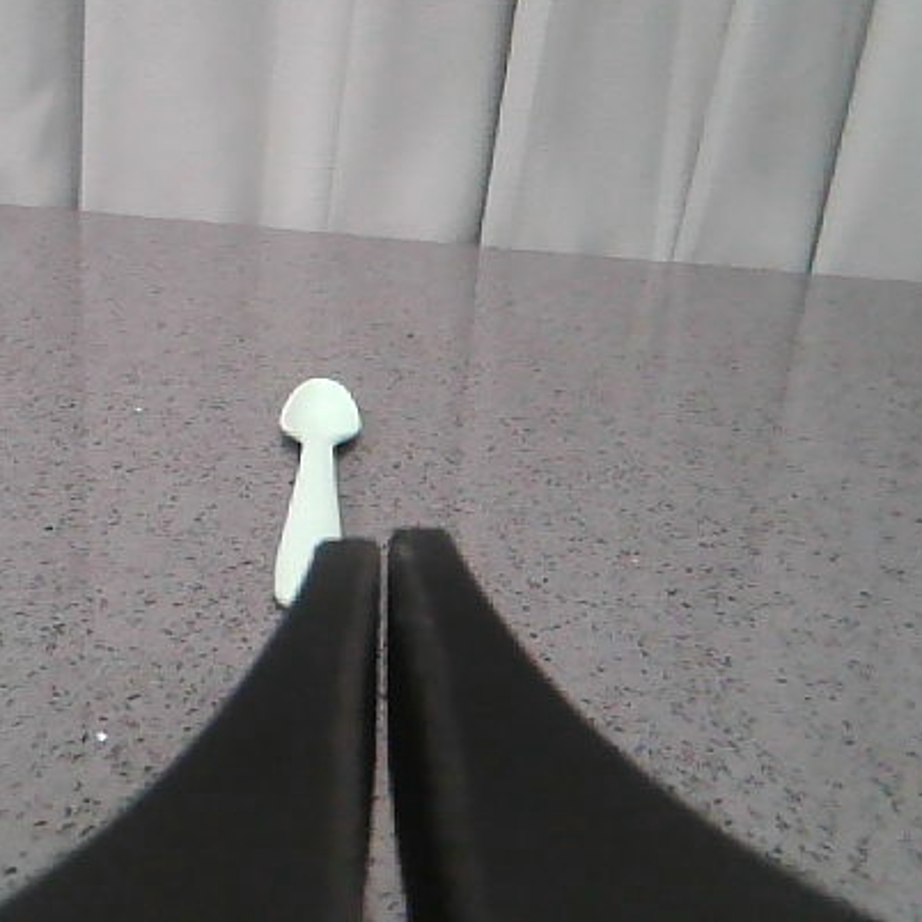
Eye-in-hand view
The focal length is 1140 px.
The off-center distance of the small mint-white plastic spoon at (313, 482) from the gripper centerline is 1.8 centimetres left.
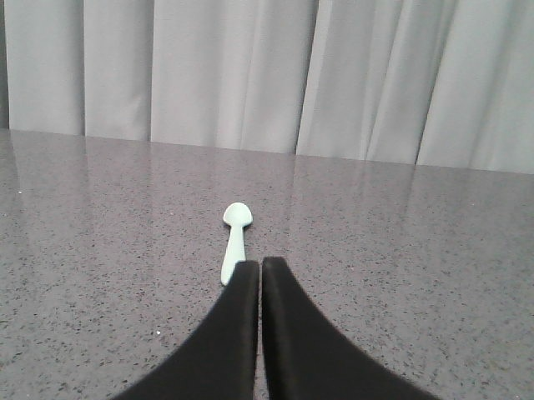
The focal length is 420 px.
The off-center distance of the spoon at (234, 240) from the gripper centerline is 1.8 centimetres left.
